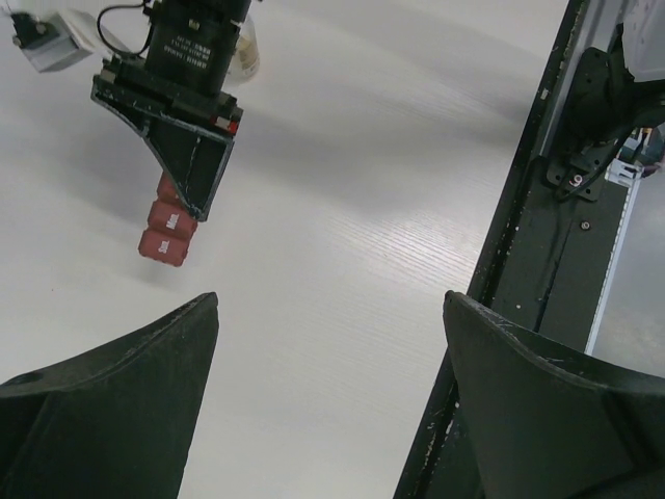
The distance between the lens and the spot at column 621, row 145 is 47.5 centimetres.
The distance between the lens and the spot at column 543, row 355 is 8.6 centimetres.
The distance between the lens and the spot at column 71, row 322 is 41.6 centimetres.
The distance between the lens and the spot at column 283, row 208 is 45.5 centimetres.
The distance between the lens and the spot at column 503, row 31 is 52.0 centimetres.
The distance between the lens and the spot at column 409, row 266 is 45.7 centimetres.
